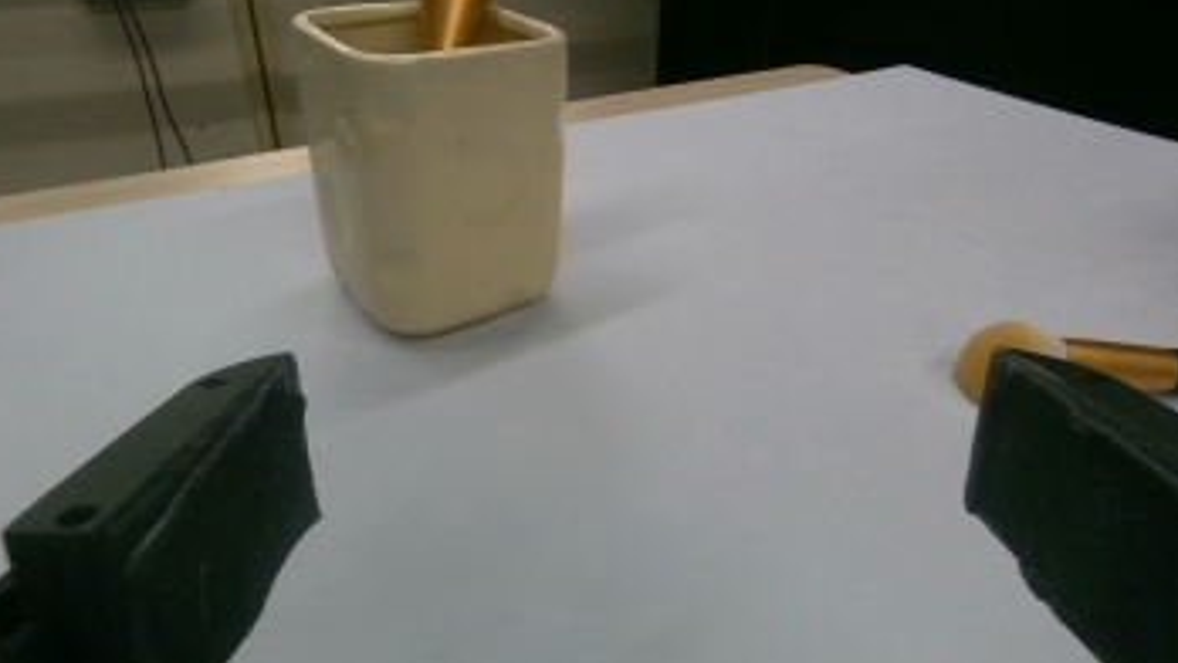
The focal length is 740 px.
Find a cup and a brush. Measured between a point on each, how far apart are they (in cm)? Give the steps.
Cup: pixel (431, 123), depth ≈ 23.8 cm
Brush: pixel (1166, 370), depth ≈ 26.9 cm
Offset across the image ≈ 27.8 cm
Depth offset = 26.9 − 23.8 = 3.1 cm
Distance = √(offset across the image² + depth offset²) = √(27.8² + 3.1²) = 28.0 cm
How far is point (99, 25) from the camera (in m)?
1.20
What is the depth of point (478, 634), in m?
0.19
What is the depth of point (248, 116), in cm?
142.0
